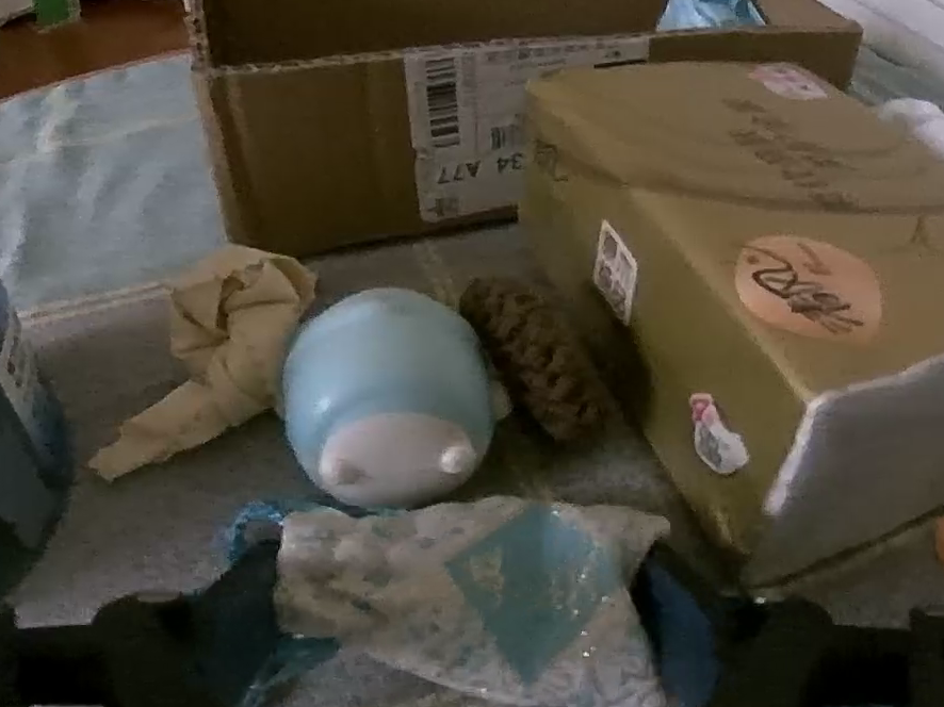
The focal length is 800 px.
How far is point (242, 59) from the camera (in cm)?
31.0
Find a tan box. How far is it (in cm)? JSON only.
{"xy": [364, 69], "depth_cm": 20.4}
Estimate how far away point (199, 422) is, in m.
0.184
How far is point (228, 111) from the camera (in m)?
0.202
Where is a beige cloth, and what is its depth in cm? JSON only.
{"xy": [240, 305], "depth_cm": 18.6}
